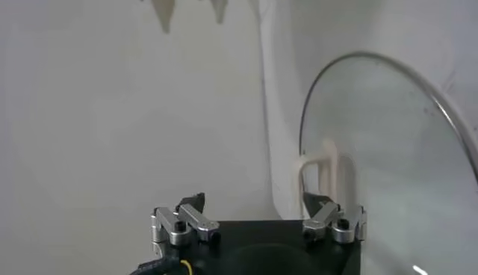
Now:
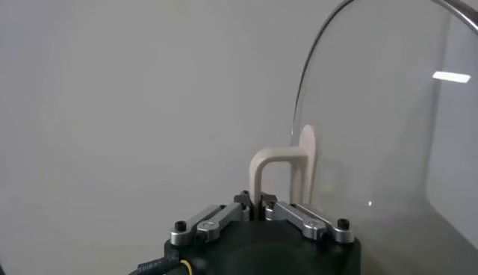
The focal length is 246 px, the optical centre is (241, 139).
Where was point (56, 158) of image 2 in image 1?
out of view
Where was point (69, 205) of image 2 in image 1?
out of view
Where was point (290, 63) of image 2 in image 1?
[134, 90]
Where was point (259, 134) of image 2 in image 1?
[110, 161]
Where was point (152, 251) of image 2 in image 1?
out of view
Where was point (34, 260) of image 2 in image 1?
out of view
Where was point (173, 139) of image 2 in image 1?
[7, 173]
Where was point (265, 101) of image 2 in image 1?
[113, 126]
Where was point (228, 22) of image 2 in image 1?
[66, 50]
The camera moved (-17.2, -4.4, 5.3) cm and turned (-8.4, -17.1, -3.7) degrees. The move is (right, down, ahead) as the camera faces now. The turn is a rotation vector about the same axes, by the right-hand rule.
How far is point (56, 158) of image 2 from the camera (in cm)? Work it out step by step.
Same point in image 1: out of view, so can't triangulate
Estimated depth ≈ 71.6 cm
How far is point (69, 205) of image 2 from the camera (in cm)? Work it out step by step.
Same point in image 1: out of view, so can't triangulate
Estimated depth ≈ 76.3 cm
